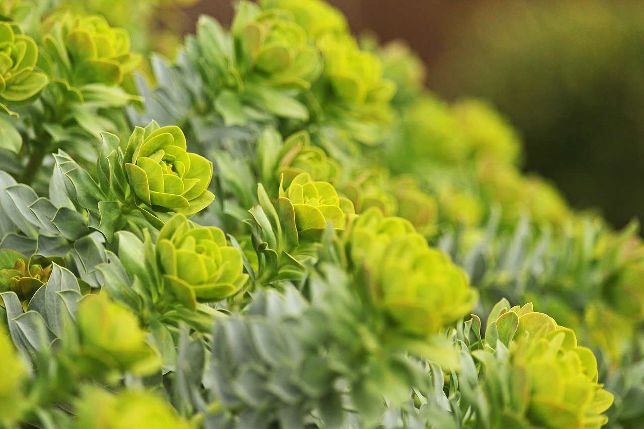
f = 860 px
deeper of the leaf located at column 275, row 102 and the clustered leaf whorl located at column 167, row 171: the leaf
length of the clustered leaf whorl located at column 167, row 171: 2 inches
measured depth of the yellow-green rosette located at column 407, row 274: 12 inches
